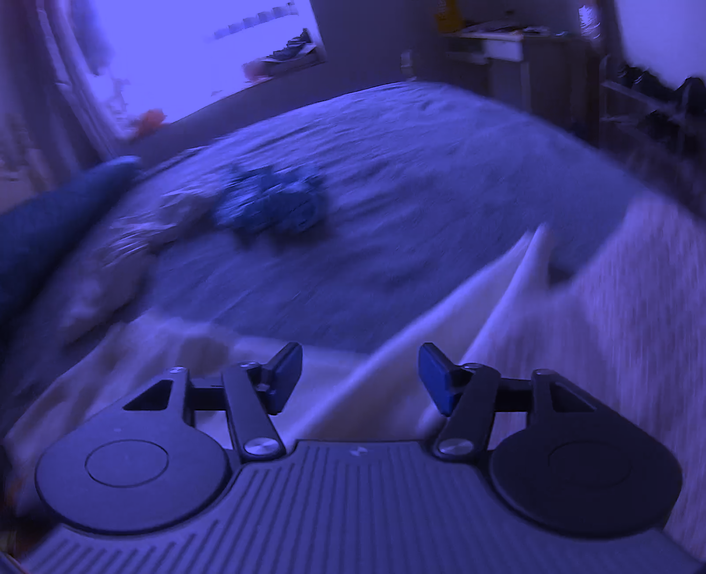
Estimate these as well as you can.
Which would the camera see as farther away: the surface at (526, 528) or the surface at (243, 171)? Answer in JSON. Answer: {"result": "surface at (243, 171)"}
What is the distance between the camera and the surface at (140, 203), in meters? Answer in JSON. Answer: {"result_m": 0.855}
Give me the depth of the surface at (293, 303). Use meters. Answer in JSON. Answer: {"result_m": 0.338}
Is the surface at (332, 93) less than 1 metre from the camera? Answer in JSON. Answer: {"result": false}
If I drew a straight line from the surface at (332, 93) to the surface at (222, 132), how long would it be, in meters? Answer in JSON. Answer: {"result_m": 0.677}
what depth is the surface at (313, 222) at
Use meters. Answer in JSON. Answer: {"result_m": 0.430}
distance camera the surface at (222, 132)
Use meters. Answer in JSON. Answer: {"result_m": 1.665}
